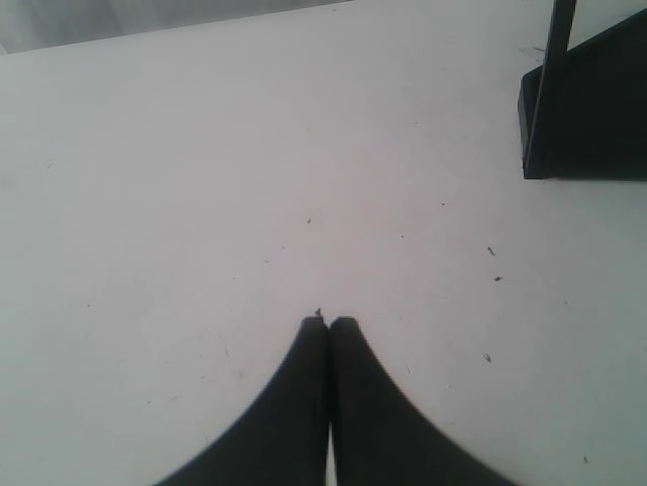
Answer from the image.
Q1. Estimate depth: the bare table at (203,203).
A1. 396 mm.

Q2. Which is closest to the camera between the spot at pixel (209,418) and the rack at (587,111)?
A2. The spot at pixel (209,418).

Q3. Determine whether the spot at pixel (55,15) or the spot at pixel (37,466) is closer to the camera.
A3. The spot at pixel (37,466).

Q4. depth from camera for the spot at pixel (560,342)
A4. 260 mm.

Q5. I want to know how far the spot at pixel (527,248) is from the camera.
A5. 312 mm.

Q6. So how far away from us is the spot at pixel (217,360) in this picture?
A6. 282 mm.

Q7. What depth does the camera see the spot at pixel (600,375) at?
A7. 244 mm.

